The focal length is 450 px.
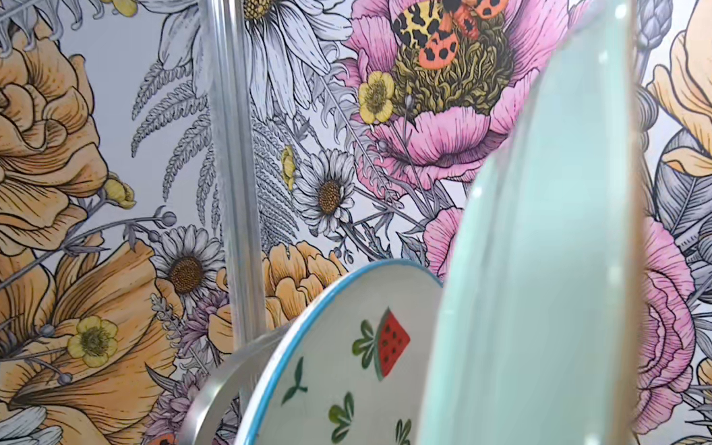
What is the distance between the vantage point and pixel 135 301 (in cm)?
69.2

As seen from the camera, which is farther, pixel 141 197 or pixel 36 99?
pixel 141 197

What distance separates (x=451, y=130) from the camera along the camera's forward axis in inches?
21.80

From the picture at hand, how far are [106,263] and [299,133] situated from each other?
299 millimetres

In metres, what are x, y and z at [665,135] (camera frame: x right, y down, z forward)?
(0.301, -0.080, 0.405)

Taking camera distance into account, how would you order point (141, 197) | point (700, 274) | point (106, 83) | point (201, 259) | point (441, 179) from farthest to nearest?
point (201, 259) > point (141, 197) > point (106, 83) > point (441, 179) > point (700, 274)

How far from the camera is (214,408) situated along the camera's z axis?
23.8cm

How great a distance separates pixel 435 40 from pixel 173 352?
0.57 meters

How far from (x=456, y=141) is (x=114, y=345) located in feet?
1.72

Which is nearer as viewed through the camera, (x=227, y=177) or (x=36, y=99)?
(x=36, y=99)

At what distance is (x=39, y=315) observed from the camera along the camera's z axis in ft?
2.00

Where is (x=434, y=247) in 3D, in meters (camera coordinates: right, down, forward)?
(0.107, 0.033, 0.590)

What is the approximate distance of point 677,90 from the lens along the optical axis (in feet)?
1.30

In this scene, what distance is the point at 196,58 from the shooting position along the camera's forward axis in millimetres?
727

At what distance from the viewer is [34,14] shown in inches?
23.13

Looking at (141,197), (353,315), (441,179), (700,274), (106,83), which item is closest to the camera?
(353,315)

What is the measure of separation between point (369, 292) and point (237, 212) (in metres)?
0.60

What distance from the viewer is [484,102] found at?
522mm

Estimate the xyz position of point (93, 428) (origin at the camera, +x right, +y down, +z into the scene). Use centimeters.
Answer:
(-34.6, 26.5, 66.3)

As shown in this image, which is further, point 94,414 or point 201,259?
point 201,259

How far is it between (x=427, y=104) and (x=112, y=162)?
15.92 inches

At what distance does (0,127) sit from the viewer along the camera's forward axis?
1.877ft

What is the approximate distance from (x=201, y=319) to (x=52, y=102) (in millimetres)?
329
